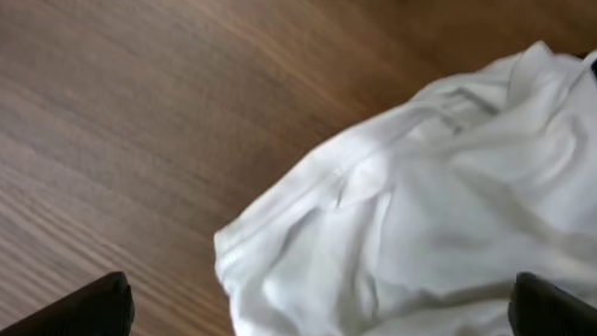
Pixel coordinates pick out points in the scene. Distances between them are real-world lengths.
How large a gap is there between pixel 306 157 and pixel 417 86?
6.5 cm

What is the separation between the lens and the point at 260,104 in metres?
0.193

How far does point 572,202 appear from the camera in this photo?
0.189 m

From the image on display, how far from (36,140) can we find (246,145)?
104 mm

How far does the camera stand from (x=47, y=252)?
0.712ft

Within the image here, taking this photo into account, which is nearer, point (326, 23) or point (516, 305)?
point (516, 305)

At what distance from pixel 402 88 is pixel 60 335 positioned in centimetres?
16.4

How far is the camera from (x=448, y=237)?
19.4 centimetres

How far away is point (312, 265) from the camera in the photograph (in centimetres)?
20.5

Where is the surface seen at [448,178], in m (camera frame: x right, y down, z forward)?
(0.075, 0.005, 0.191)

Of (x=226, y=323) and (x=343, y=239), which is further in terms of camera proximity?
(x=226, y=323)

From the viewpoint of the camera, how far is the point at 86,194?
0.682 feet

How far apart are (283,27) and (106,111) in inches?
3.78

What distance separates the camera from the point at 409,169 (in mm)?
193

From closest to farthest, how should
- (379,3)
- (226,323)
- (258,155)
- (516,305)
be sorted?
(516,305)
(379,3)
(258,155)
(226,323)

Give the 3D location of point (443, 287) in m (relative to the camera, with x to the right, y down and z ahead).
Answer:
(0.075, 0.061, 0.198)

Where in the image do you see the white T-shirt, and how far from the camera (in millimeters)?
(456, 213), 192 millimeters

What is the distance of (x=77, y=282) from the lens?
0.725 feet
